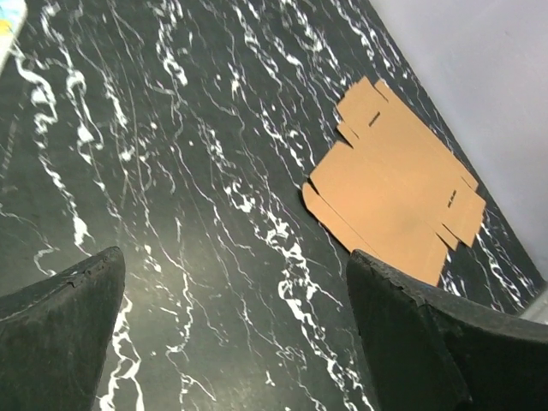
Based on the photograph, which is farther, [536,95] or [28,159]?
[536,95]

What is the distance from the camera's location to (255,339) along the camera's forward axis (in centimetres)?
39.1

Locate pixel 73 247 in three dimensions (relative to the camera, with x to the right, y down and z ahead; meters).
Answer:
(-0.191, 0.039, 0.334)

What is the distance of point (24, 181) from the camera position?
1.095 ft

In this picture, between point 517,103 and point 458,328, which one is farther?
point 517,103

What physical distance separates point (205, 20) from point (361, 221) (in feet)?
1.240

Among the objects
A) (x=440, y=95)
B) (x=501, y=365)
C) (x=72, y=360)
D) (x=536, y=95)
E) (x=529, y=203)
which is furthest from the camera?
(x=440, y=95)

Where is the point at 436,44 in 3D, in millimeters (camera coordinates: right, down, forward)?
(333, -332, 796)

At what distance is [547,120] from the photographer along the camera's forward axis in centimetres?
69.3

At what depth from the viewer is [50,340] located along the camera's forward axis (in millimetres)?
85

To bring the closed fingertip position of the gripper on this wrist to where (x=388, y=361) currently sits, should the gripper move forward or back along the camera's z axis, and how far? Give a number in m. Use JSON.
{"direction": "back", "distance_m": 0.038}

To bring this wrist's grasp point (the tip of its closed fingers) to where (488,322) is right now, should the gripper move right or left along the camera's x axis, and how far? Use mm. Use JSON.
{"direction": "right", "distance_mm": 60}

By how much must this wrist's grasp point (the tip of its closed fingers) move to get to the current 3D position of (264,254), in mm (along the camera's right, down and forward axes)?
(4, 39, 290)

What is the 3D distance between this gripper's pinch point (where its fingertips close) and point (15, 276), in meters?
0.262

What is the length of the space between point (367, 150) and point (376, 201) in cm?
9.3

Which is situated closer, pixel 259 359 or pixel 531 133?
pixel 259 359

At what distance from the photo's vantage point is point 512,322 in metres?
0.080

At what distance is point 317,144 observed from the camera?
56.2cm

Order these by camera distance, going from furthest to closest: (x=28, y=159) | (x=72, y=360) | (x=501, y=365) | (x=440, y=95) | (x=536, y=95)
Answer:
(x=440, y=95)
(x=536, y=95)
(x=28, y=159)
(x=72, y=360)
(x=501, y=365)

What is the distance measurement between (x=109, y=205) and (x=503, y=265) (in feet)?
2.157

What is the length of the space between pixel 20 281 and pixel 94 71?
0.255m

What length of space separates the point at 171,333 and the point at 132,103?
26.9 cm

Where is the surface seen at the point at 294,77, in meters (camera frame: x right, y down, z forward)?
(0.031, -0.204, 0.599)

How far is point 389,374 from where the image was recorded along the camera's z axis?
109 mm

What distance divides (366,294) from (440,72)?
806 mm

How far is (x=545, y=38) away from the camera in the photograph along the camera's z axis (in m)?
0.667

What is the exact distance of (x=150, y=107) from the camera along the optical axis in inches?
17.32
